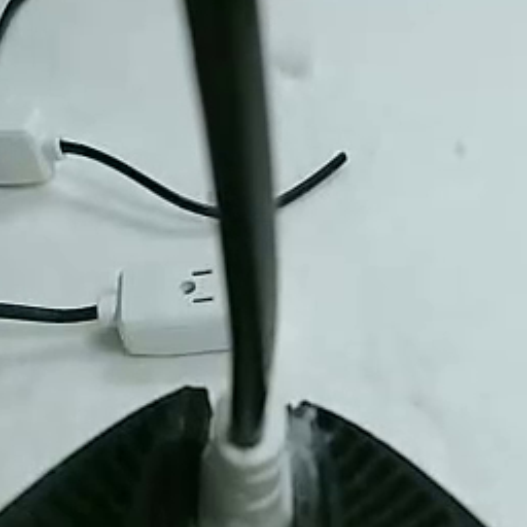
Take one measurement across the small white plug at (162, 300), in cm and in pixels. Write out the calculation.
Physical span ≈ 3.1 cm
Opposite edges: (161, 265), (166, 356)
Span in pixels = √((166 - 161)² + (356 - 265)²) = 91 px
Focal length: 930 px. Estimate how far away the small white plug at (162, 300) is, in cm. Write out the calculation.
Depth = focal length · physical span / span in pixels = 930 · 3.1 / 91 = 31.7 cm
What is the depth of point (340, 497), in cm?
11.2
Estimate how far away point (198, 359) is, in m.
0.32
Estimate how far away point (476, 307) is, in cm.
32.7
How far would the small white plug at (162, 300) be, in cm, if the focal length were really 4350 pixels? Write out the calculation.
Depth = focal length · physical span / span in pixels = 4350 · 3.1 / 91 = 148.2 cm
